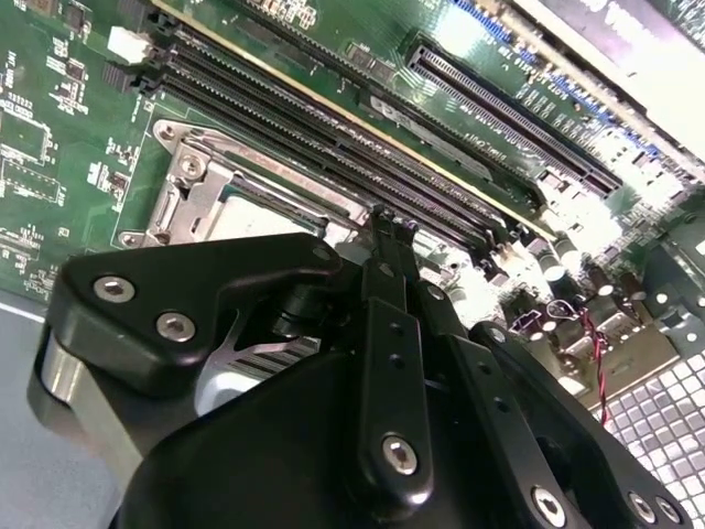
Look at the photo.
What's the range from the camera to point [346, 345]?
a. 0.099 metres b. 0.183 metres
a
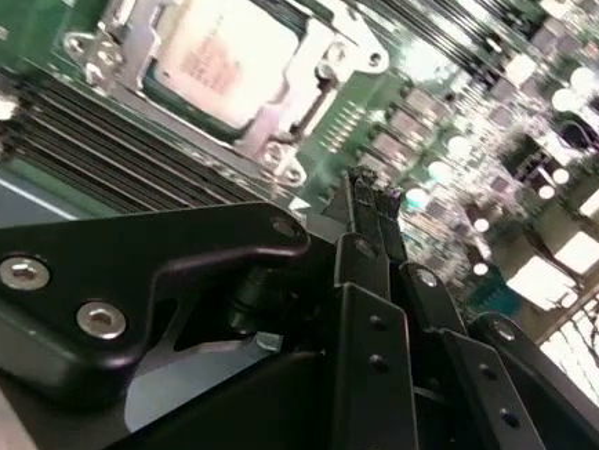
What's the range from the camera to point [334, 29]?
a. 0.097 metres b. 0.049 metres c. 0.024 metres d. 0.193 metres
d
